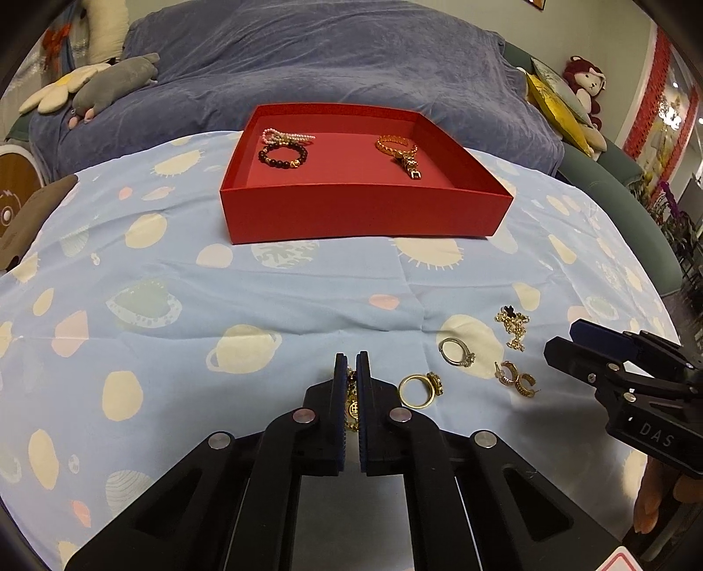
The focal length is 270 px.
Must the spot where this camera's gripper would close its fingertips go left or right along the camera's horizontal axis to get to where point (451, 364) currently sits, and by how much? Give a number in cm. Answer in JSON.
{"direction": "right", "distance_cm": 6.2}

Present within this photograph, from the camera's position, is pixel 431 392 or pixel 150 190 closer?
pixel 431 392

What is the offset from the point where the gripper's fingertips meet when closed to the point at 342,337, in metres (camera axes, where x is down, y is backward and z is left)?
(-0.010, -0.030, 0.006)

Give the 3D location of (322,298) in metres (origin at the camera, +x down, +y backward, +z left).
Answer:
(0.002, -0.172, 0.019)

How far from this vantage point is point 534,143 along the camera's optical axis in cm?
80.1

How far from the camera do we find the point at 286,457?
60 millimetres

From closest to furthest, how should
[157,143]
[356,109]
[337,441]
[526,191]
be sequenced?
[337,441] < [356,109] < [526,191] < [157,143]

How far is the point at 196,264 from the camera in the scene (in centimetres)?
17.7

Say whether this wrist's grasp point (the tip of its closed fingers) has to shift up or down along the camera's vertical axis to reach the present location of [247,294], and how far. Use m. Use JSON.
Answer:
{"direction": "up", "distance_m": 0.036}

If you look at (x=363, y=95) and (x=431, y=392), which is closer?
(x=431, y=392)

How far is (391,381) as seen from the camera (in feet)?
0.49

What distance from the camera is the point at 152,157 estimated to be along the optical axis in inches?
10.58

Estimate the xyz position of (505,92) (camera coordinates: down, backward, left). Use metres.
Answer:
(-0.999, -0.899, -0.747)

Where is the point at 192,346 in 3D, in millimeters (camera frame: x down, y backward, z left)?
(31, -140, 96)

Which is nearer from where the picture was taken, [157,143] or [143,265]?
[143,265]

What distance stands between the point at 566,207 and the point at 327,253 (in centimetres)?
46.0

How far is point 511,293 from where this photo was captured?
0.21 meters

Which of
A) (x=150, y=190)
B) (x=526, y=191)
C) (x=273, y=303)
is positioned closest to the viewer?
(x=273, y=303)

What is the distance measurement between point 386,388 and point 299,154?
29.7cm

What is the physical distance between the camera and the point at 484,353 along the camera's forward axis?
16.7 cm

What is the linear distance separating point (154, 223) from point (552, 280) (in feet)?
1.30

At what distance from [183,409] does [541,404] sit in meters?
0.23

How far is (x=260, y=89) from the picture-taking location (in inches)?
23.15

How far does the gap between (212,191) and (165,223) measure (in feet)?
0.20

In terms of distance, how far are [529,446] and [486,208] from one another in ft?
0.63

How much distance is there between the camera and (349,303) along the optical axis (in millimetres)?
169

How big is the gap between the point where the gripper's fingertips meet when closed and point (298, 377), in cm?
3.3
